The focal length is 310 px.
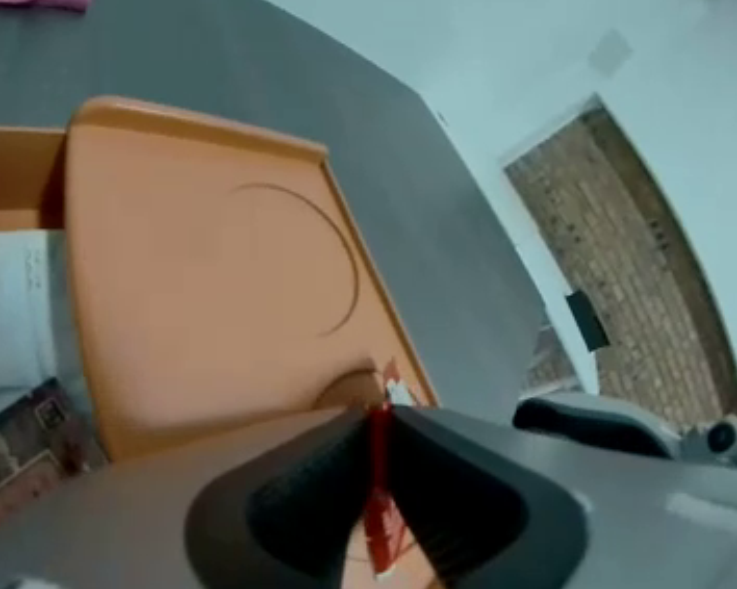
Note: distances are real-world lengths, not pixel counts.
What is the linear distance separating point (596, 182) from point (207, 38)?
5.376ft

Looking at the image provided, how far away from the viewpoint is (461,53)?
0.746 metres

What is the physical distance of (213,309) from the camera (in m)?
0.106

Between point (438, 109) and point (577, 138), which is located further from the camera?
point (577, 138)

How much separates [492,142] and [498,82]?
0.391 meters

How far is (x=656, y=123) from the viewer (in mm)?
945

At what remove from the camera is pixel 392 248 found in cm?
35.5

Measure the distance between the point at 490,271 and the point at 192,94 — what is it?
21.09 inches

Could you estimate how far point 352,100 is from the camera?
0.465m

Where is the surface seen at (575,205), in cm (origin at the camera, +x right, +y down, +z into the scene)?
(102.0, -42.1, 133.9)

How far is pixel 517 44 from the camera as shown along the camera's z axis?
782mm

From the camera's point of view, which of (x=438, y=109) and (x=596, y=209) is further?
(x=596, y=209)

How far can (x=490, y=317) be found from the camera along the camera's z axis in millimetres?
471

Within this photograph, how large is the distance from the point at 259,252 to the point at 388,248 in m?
0.232

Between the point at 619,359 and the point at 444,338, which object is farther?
the point at 619,359

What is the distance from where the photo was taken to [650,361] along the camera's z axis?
1.289 m

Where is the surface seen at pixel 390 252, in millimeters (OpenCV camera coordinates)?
(24, -46, 346)

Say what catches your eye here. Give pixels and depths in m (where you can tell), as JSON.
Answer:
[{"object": "dark packet", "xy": [1, 456]}, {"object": "orange tray", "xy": [196, 290], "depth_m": 0.103}, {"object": "small red packet", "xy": [379, 510]}]
